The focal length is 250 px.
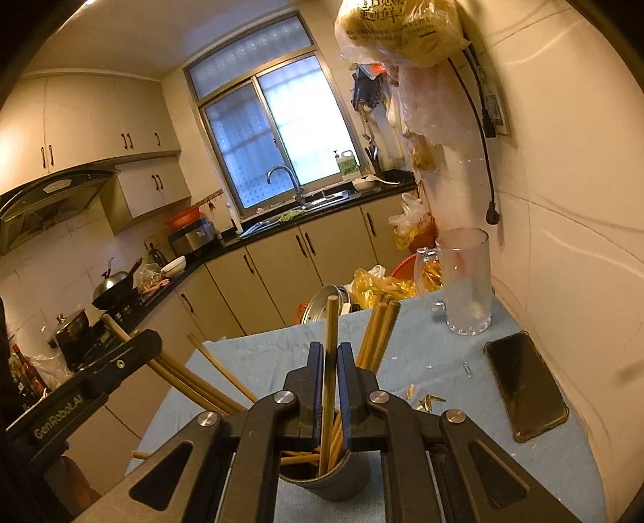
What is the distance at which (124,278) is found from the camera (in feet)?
3.358

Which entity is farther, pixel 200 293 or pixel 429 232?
pixel 200 293

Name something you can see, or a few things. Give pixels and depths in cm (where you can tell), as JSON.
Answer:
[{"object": "clear glass mug", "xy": [467, 282]}, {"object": "cup", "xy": [334, 481], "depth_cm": 16.3}, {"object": "light wooden chopstick", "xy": [331, 334], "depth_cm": 12.3}, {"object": "black phone", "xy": [523, 382], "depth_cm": 21.7}]

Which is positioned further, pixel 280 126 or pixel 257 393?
pixel 280 126

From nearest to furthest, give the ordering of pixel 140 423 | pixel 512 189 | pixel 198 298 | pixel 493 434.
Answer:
pixel 493 434 < pixel 512 189 < pixel 140 423 < pixel 198 298

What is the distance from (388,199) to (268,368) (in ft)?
3.655

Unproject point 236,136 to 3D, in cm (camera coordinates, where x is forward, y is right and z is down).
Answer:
(174.9, -77.2, -126.7)

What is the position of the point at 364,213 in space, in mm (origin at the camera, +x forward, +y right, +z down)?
(1306, 209, -387)

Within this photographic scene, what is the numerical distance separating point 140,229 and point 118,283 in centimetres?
78.9

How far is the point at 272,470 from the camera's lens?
5.1cm

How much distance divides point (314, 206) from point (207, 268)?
0.830m

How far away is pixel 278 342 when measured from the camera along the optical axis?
0.498 metres

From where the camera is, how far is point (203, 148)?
1677mm

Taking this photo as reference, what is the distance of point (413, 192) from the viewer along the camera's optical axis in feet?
3.973

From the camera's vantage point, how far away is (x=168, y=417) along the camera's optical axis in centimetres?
37.3

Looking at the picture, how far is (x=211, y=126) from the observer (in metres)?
1.683

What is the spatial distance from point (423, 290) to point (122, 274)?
1459 millimetres

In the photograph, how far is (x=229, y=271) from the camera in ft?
5.109
